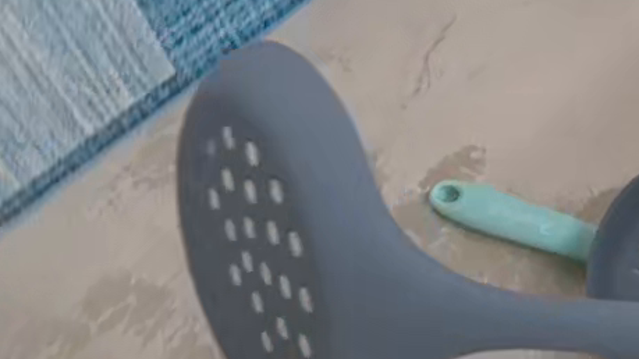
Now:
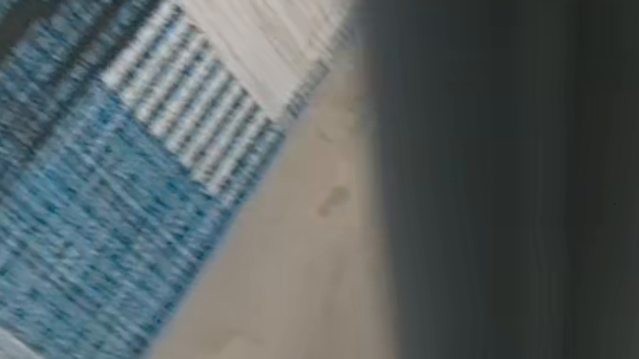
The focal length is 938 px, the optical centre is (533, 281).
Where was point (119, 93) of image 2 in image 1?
out of view
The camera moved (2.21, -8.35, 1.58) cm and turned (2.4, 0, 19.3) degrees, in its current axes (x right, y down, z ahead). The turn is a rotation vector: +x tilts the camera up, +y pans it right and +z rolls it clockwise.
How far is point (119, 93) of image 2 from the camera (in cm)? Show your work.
In image 1: out of view, so can't triangulate
Depth: about 56.0 cm
